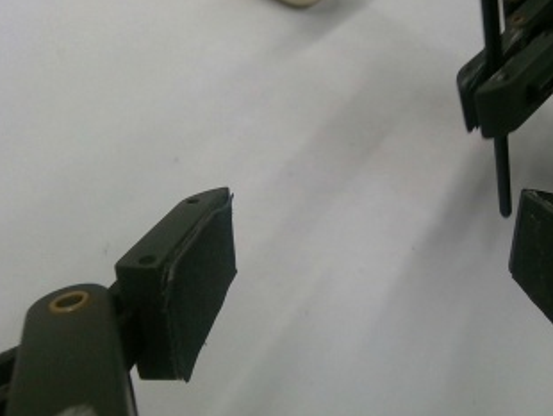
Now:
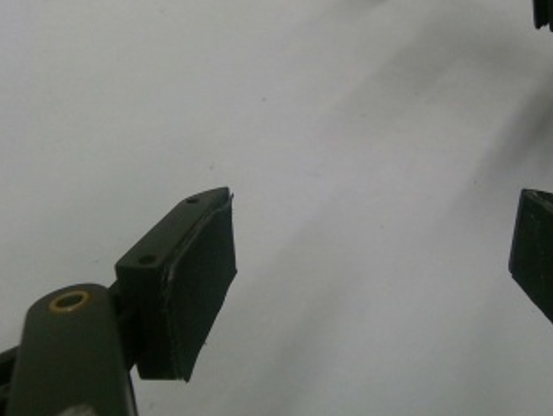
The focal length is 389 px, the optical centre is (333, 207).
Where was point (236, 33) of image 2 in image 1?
[148, 78]
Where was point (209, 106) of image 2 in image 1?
[108, 170]
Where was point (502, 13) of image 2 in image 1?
[443, 50]
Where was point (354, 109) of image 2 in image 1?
[280, 167]
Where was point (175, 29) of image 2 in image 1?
[74, 75]
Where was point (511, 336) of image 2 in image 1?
out of view
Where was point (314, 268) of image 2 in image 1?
[223, 373]
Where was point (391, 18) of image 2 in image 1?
[326, 57]
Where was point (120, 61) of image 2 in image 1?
out of view
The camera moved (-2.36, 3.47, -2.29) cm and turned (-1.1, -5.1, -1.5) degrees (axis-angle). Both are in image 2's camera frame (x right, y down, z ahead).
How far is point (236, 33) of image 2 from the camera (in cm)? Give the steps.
In image 1: (148, 78)
Lens distortion: small
Without the rotation = (148, 78) rotated by (1.1, 5.1, 1.5) degrees = (191, 70)
Shift in x = 191 − 236 = -45 px
Pixels from centre = 191 − 333 = -142 px
Depth = (focal length × move right − pixels from centre × move ahead) ÷ shift = (389 × (-2.36) − (-142) × (-2.29)) ÷ (-45) = (-918.04 − 325.18) ÷ (-45) = -1243.22 ÷ (-45) = 27.6 cm
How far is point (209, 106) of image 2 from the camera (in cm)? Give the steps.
In image 1: (108, 170)
Lens distortion: small
Without the rotation = (108, 170) rotated by (1.1, 5.1, 1.5) degrees = (153, 159)
Shift in x = 153 − 209 = -56 px
Pixels from centre = 153 − 333 = -180 px
Depth = (focal length × move right − pixels from centre × move ahead) ÷ shift = (389 × (-2.36) − (-180) × (-2.29)) ÷ (-56) = (-918.04 − 412.2) ÷ (-56) = -1330.24 ÷ (-56) = 23.8 cm
